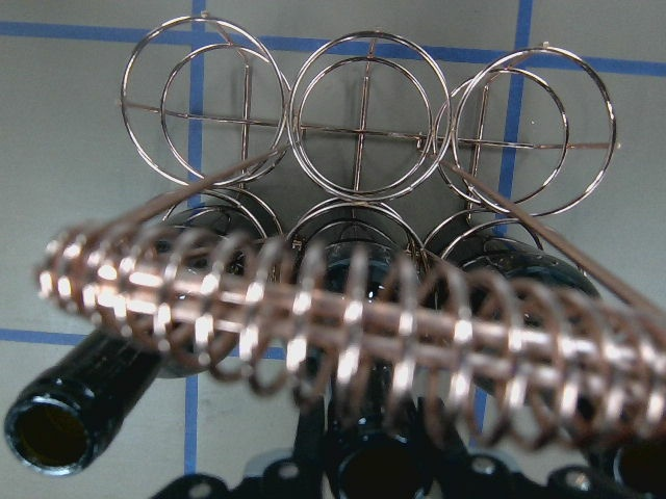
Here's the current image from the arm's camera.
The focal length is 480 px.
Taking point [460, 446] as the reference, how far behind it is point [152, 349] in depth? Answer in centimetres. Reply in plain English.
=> That's about 3.8 cm.
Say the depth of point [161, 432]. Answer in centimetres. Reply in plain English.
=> Looks like 40.5 cm.
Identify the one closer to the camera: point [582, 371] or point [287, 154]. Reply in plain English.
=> Point [582, 371] is nearer the lens.
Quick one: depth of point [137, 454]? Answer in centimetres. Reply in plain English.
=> 40.9 cm or so.
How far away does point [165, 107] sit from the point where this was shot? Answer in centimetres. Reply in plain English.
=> It's roughly 36.1 cm from the lens.
